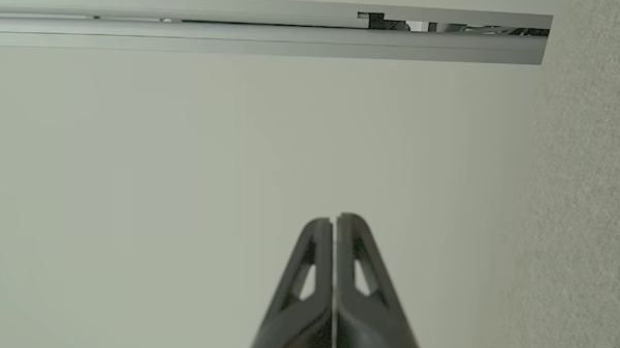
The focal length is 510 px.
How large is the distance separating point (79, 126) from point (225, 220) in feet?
0.72

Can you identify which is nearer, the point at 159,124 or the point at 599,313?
the point at 599,313

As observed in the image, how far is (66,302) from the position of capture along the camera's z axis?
0.81 m

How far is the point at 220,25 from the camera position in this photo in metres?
0.56

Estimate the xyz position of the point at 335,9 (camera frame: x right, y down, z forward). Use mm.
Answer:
(28, -181, 547)

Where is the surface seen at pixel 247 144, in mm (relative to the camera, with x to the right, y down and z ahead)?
(-78, -36, 629)

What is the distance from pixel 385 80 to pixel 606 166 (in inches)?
13.08

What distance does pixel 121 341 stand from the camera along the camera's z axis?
847mm

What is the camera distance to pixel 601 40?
27.2 centimetres

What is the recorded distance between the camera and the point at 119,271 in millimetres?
762

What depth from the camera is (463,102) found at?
58.2 cm

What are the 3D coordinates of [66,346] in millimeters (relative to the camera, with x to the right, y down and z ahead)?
(-404, 286, 862)

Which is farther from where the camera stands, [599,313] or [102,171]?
[102,171]

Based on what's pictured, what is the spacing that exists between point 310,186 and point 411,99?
173mm

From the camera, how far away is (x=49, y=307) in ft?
2.67

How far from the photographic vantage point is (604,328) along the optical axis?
27.0 centimetres

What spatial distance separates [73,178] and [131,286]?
0.649ft

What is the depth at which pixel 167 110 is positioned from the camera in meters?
0.61

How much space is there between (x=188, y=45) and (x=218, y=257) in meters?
0.32

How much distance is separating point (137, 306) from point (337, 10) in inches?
21.52
